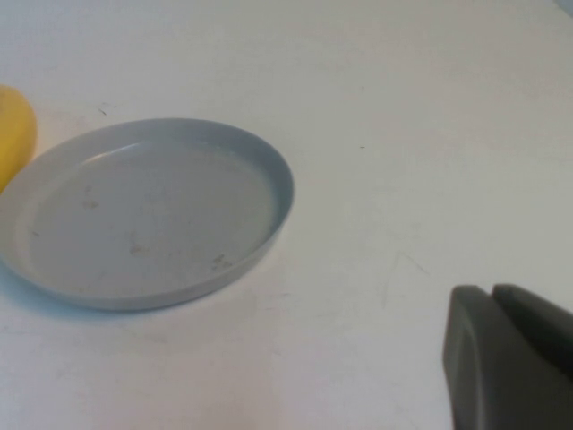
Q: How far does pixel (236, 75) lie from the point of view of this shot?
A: approx. 51.6cm
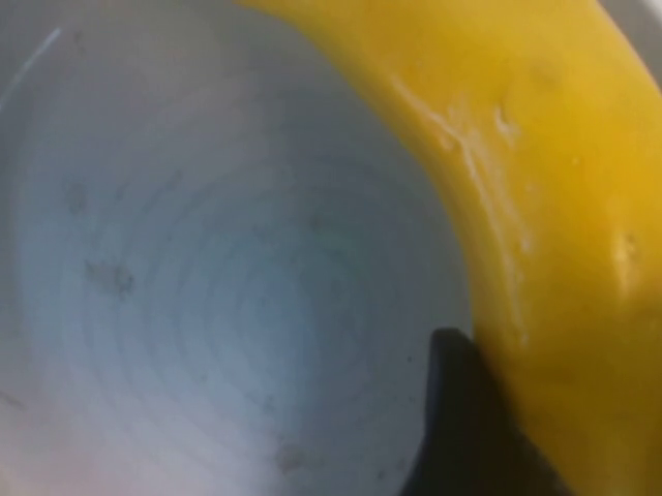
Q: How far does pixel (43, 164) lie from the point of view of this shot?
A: approx. 13.8cm
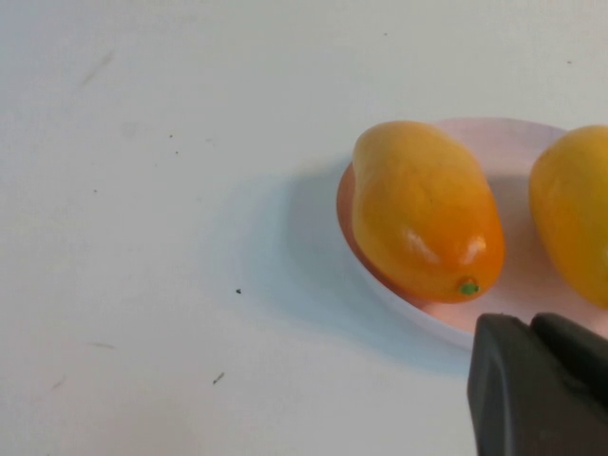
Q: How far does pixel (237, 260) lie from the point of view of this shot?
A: approx. 30.3cm
